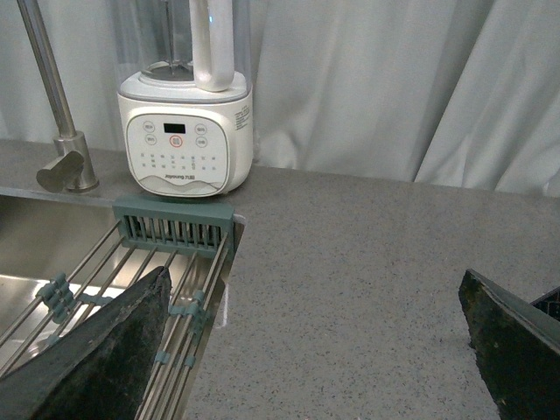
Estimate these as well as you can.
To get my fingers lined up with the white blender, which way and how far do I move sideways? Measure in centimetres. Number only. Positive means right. -13.7
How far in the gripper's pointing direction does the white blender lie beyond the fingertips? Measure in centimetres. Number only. 40.5
